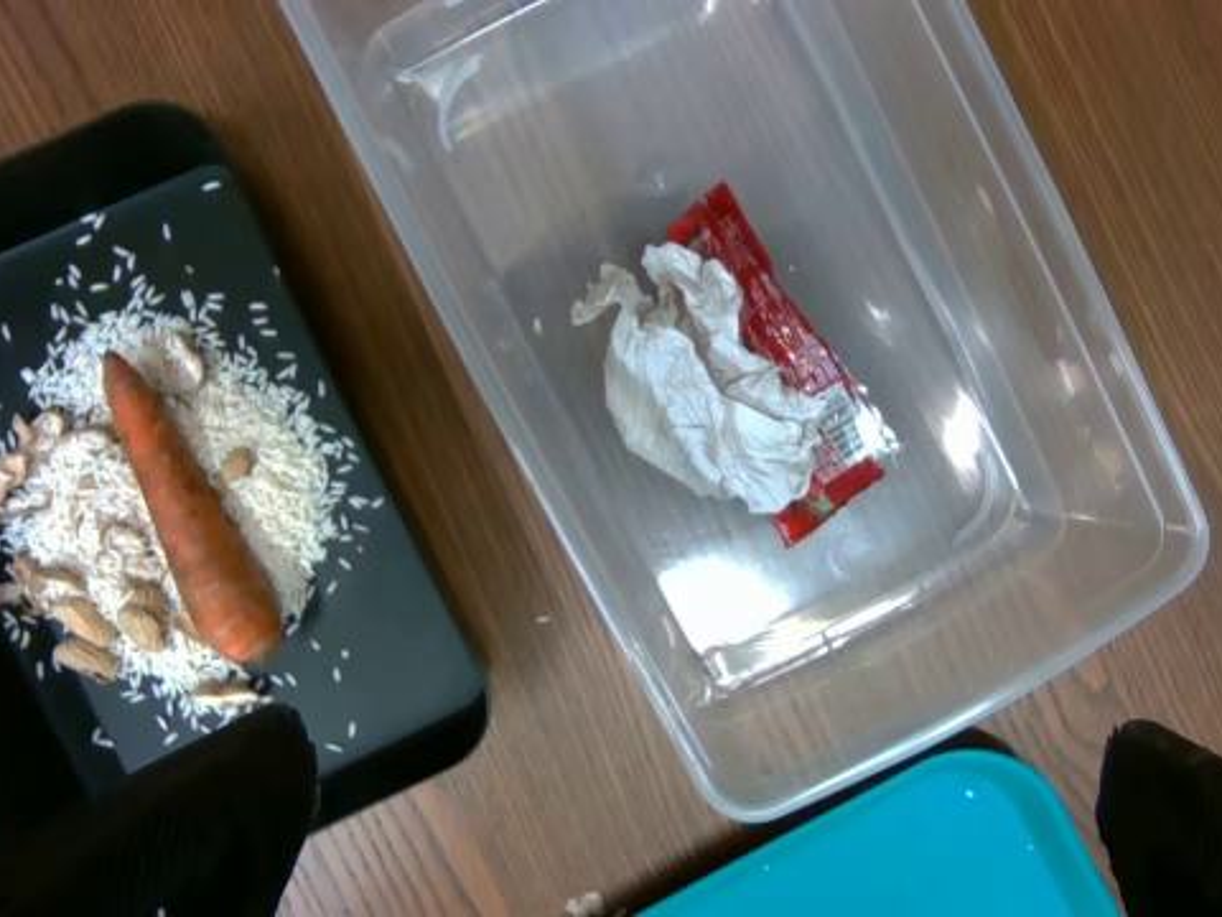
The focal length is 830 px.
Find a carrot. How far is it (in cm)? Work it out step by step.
Pixel: (225, 587)
Edges: (107, 357), (258, 657)
Span in pixels = √((258 - 107)² + (657 - 357)²) = 336 px
Physical span ≈ 13.0 cm
Depth = focal length · physical span / span in pixels = 830 · 13.0 / 336 = 32.1 cm
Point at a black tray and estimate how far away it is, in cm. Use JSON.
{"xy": [133, 169], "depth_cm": 32.1}
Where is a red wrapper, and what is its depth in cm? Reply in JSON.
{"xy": [711, 227], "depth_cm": 30.4}
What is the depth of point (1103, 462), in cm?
29.7
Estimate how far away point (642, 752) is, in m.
0.359
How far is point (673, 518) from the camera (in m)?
0.356
